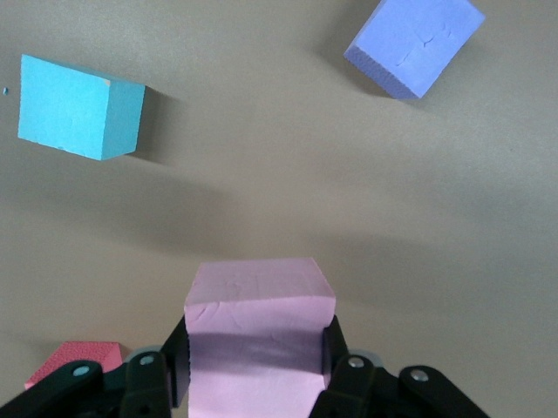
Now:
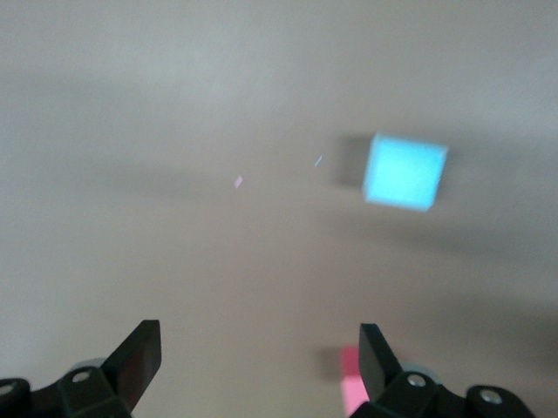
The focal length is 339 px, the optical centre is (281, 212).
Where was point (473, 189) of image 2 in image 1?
[202, 151]
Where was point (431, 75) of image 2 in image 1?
out of view
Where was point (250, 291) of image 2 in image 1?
out of view
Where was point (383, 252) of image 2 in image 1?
[101, 223]
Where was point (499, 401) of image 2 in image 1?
on the gripper
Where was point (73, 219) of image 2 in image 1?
out of view
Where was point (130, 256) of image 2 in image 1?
out of view
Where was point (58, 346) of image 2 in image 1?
out of view
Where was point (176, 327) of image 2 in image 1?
out of view
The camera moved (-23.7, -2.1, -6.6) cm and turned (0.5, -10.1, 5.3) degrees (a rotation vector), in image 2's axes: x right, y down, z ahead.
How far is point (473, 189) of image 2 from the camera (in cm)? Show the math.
In image 1: (202, 151)
Lens distortion: small
With the camera's turn undone = (202, 151) rotated by (-0.5, 10.1, -5.3) degrees = (258, 160)
Shift in x = 258 − 473 = -215 px
Pixels from centre = 258 − 281 = -23 px
Depth = (focal length × move right − pixels from centre × move ahead) / shift = (339 × (-23.7) − (-23) × (-6.6)) / (-215) = (-8034.3 − 151.8) / (-215) = -8186.1 / (-215) = 38.1 cm
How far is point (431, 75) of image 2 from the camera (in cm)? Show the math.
In image 1: out of view, so can't triangulate
Depth ≈ 35.0 cm
